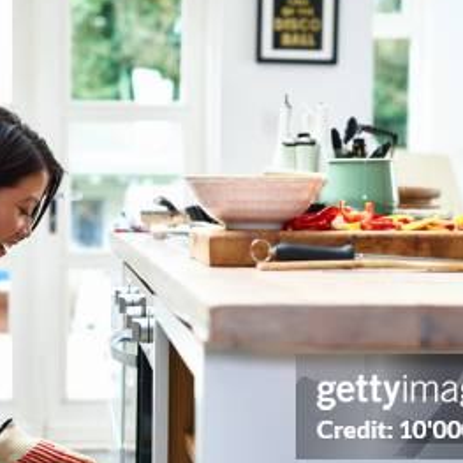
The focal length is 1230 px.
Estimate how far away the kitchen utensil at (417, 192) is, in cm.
290.3
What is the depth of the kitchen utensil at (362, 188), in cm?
236.7
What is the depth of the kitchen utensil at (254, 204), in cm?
172.1
